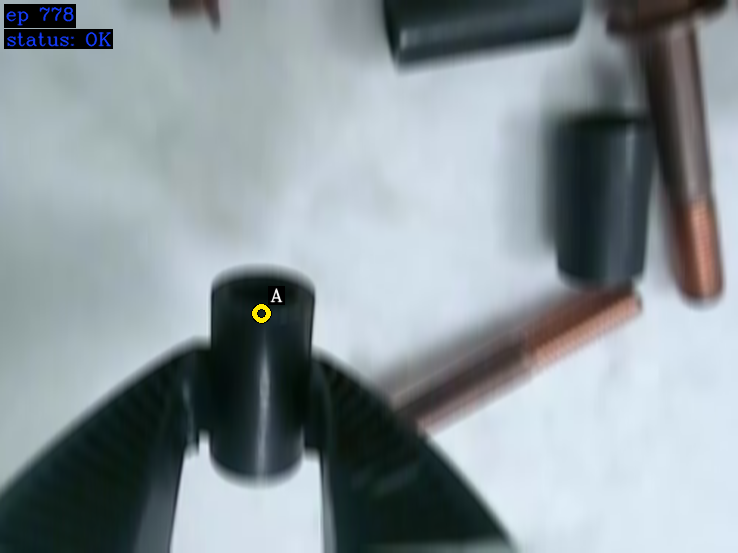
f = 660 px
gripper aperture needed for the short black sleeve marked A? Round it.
0.02 m.
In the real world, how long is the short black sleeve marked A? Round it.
0.04 m.
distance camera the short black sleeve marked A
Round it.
0.12 m.
